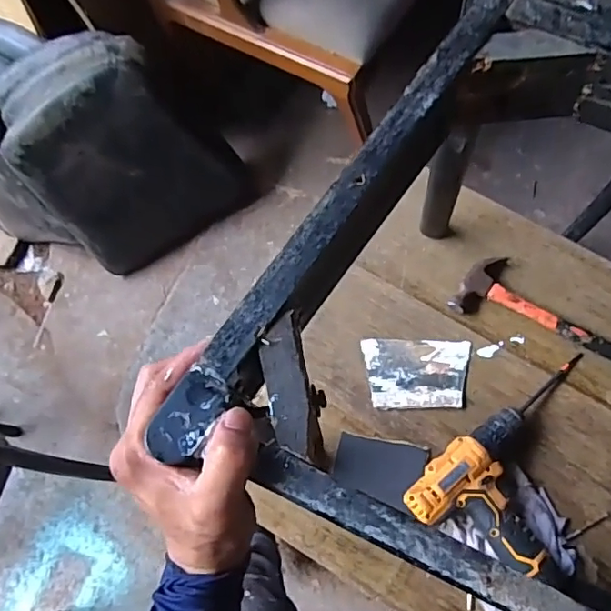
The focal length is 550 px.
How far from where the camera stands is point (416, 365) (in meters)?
0.724

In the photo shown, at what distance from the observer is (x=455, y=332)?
0.735m

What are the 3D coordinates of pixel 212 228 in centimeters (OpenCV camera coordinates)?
(-21.8, -17.7, 139.7)

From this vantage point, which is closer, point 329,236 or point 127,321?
point 329,236

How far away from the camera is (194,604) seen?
0.316 meters

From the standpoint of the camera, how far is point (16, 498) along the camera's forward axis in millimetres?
1401

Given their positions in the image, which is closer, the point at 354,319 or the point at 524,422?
the point at 524,422

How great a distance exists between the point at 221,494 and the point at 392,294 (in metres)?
0.520

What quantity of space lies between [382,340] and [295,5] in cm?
69.3

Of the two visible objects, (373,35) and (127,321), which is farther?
(127,321)

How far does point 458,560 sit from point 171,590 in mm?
174

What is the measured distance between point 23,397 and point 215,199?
0.723 meters

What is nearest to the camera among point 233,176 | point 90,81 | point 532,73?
point 532,73

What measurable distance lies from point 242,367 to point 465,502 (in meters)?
0.418

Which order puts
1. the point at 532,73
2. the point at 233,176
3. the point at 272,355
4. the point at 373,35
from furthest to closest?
1. the point at 233,176
2. the point at 373,35
3. the point at 532,73
4. the point at 272,355

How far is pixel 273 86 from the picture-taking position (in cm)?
135.8

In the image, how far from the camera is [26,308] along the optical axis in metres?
1.603

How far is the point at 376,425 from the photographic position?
0.710 metres

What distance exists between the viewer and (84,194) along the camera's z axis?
1.282m

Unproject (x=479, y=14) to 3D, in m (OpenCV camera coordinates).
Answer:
(0.123, -0.198, 0.390)

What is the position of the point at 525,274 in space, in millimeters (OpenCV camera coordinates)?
(315, -41, 757)

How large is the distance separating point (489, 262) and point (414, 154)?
0.402m

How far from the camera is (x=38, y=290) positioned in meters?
1.616
